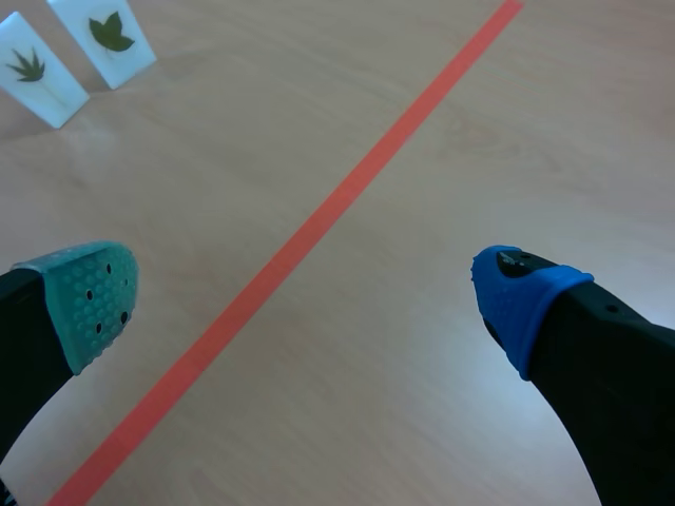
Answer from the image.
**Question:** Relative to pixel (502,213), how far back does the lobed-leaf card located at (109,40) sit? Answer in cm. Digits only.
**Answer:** 8.9

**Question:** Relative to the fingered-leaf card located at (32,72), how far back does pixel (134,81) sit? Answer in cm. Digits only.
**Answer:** 7.4

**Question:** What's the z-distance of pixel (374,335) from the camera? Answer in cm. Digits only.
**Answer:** 28.1

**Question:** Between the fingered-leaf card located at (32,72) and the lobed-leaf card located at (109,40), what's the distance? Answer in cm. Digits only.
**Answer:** 7.7

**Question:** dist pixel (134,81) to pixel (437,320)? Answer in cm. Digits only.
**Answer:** 41.0

